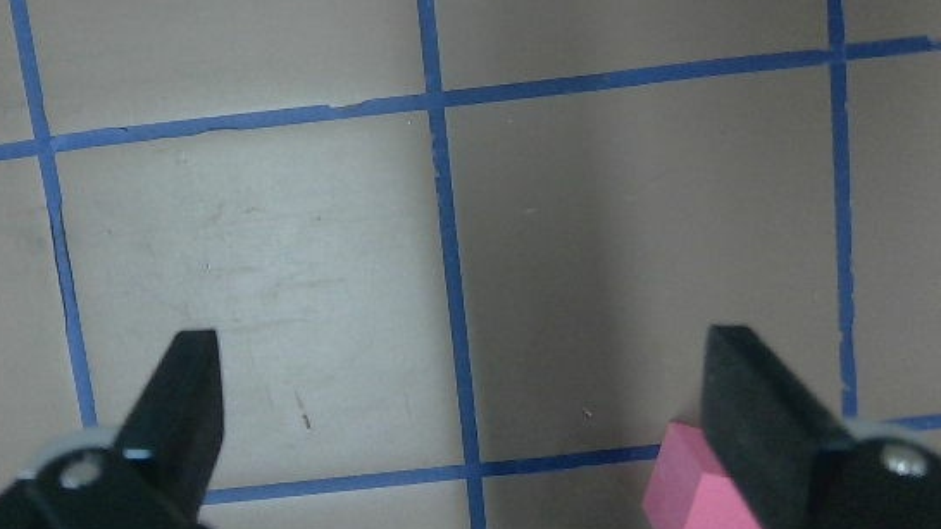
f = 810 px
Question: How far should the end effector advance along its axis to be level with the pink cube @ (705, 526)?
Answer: 24.7 centimetres.

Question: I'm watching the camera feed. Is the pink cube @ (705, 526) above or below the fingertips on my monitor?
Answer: Below.

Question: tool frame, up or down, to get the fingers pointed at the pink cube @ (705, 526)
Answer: Down.

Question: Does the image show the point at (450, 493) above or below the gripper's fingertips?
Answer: Below.

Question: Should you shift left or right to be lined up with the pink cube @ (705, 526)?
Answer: Right.

